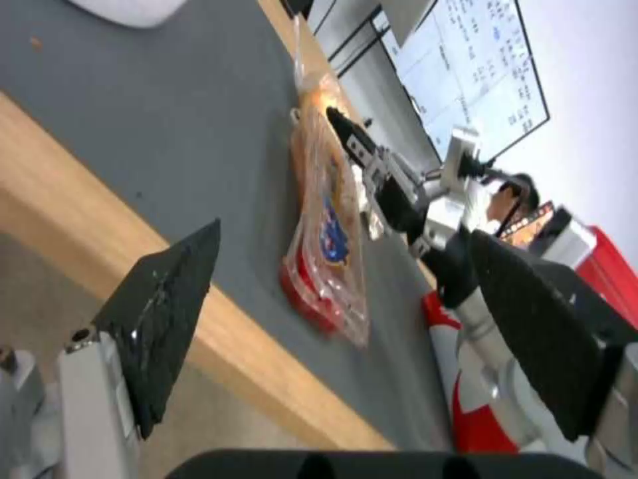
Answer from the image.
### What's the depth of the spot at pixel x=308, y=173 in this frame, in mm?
about 309 mm

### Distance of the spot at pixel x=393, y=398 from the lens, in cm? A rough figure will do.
about 38 cm

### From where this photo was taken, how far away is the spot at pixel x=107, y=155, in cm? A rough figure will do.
about 18 cm

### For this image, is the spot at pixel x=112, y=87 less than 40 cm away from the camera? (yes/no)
yes

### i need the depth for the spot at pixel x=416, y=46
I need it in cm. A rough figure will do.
about 270 cm

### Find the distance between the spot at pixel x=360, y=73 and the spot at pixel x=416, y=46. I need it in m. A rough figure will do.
about 0.50 m

